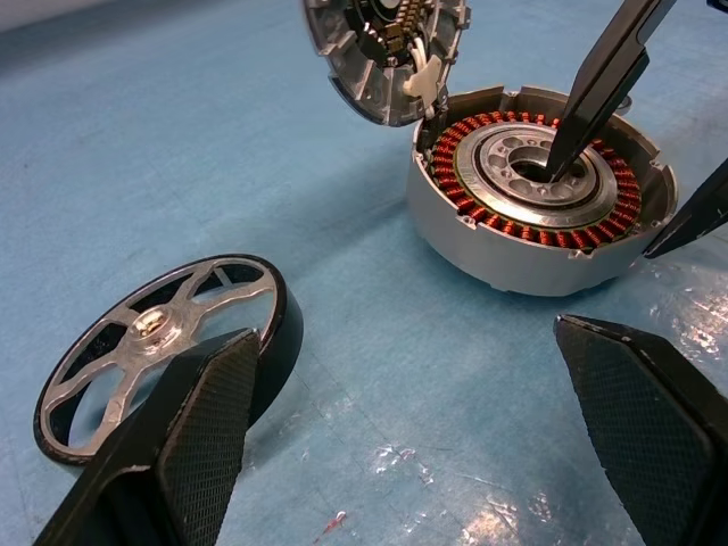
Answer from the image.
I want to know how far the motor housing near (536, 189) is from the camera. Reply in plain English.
Looks like 16.5 centimetres.
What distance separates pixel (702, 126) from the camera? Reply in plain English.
23.7 centimetres, roughly.
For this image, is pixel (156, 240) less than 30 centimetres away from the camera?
Yes
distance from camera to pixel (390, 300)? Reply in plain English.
Somewhere near 17.4 centimetres.
